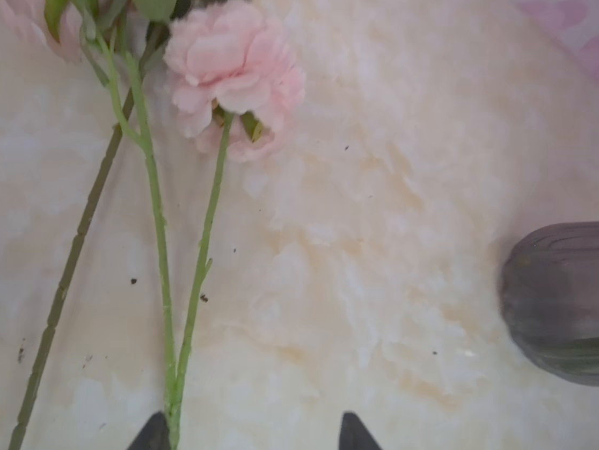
Operator: After a quarter turn clockwise of the image, which of the pink sprig at (233, 72) or the darker stem at (58, 307) lies closer to the left edge?
Robot: The darker stem
Operator: If a marble started at the darker stem at (58, 307) and rolled straight toward the left edge of the photo, would it cross the photo's centre line?
Robot: No
Operator: If you trim the photo inward from its right edge, which gets cut off first, the pink sprig at (233, 72) or the darker stem at (58, 307)?
Robot: The pink sprig
Operator: Were the photo printed and hung upside down on a wall, which of the pink sprig at (233, 72) or the darker stem at (58, 307) would be seen nearer the floor?
Robot: The pink sprig
